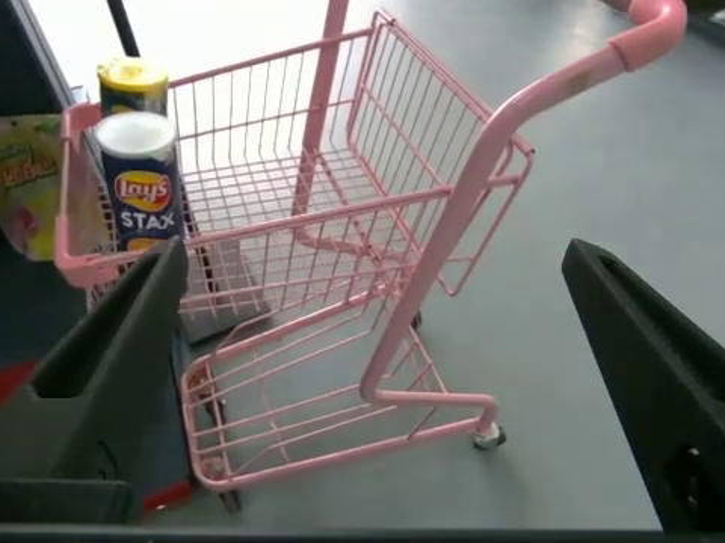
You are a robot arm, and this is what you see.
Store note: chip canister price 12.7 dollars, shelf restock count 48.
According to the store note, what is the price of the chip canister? 12.7 dollars
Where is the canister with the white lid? In the pink cart's upper basket
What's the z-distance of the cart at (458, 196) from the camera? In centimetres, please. 46.9 centimetres
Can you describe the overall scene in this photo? A small pink wire shopping cart stands on a smooth gray floor, with two chip canisters at one end of its upper basket. Its lower rack is empty, and a colorful package is at the left edge. Dark gripper fingers reach in from both sides of the view.
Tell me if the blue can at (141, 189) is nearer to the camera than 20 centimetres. no
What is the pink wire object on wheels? It is a small shopping cart.
